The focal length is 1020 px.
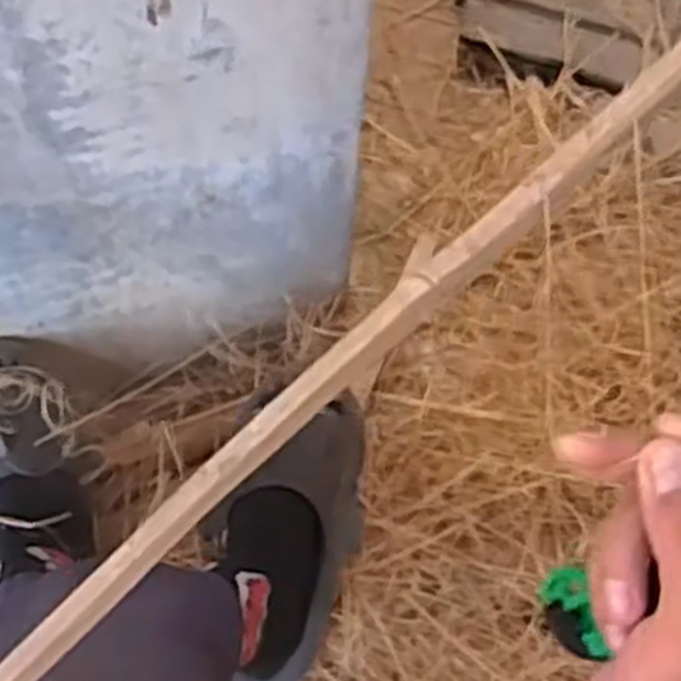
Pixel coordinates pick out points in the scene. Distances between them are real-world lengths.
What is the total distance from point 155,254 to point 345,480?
10.91 inches

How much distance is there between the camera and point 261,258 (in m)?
0.993

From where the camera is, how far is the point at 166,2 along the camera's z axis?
29.02 inches

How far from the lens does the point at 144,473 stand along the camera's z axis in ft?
3.303

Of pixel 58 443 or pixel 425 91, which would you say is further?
pixel 425 91

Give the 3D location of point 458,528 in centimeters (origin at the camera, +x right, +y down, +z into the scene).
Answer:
(11.0, 17.8, 96.1)

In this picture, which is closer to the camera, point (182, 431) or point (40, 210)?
point (40, 210)

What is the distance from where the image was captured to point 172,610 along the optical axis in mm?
638

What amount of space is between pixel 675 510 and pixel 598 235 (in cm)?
98.6

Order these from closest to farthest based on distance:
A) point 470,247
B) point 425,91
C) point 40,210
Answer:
1. point 470,247
2. point 40,210
3. point 425,91

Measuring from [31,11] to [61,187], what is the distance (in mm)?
170

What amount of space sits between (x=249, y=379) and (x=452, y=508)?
246mm

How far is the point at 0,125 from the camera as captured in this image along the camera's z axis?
74.6 centimetres

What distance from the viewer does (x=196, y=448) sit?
1.030 metres

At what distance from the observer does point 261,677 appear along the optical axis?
0.850 meters

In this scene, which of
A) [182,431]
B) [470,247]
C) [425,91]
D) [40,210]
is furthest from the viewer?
[425,91]

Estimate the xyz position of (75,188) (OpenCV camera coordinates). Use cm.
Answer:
(-22.1, -12.5, 83.8)

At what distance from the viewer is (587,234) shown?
122.7cm

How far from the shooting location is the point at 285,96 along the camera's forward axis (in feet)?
2.816

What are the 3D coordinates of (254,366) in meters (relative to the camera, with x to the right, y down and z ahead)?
(-0.091, 0.028, 1.059)

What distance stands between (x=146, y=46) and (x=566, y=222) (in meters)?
0.636

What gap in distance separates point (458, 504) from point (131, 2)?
1.759ft
